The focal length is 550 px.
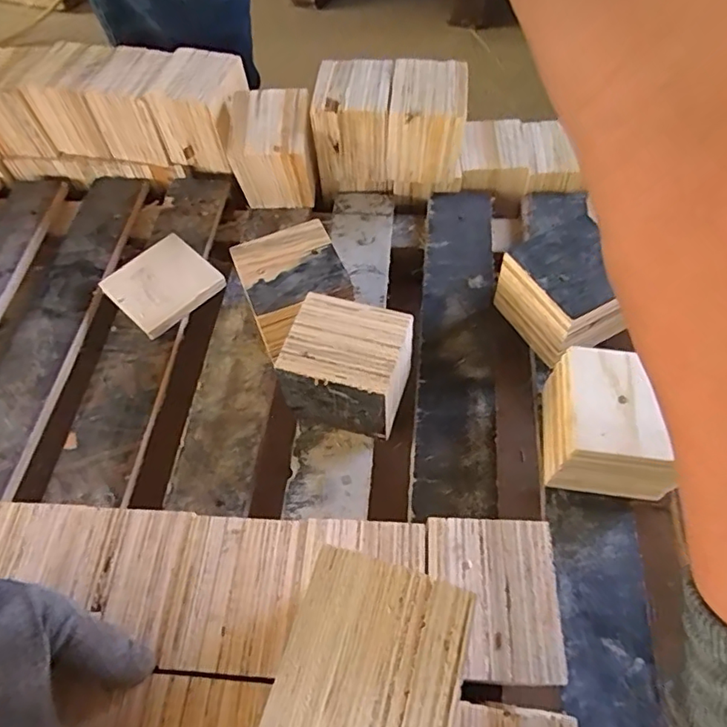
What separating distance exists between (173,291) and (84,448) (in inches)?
6.94

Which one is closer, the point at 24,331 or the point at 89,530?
the point at 89,530

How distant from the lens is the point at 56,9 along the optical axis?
1.348 meters

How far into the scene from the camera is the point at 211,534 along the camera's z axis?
36.0cm

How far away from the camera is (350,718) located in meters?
0.228

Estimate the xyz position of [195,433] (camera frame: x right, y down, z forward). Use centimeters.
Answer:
(-15.3, 6.4, 49.8)

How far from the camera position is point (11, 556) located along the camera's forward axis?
1.190 ft

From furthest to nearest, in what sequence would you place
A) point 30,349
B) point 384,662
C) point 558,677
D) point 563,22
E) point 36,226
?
point 36,226, point 30,349, point 558,677, point 384,662, point 563,22

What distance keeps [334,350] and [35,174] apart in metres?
0.532

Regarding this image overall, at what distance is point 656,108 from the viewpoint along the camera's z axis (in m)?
0.161

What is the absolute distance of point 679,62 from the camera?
0.491ft

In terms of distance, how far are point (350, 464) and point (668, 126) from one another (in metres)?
0.364

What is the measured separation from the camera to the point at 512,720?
30.3cm

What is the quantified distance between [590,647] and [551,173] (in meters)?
0.478

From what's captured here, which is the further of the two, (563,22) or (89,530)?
(89,530)

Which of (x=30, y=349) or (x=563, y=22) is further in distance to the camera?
(x=30, y=349)

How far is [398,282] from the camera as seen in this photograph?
1.997 ft

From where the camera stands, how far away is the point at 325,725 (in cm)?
22.7

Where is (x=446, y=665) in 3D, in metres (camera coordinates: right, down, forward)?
(0.035, 0.129, 0.235)

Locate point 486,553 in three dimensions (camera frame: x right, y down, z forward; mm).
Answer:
(77, 118, 345)

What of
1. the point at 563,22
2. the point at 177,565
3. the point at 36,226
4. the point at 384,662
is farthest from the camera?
the point at 36,226

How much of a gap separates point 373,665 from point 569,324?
0.318 meters
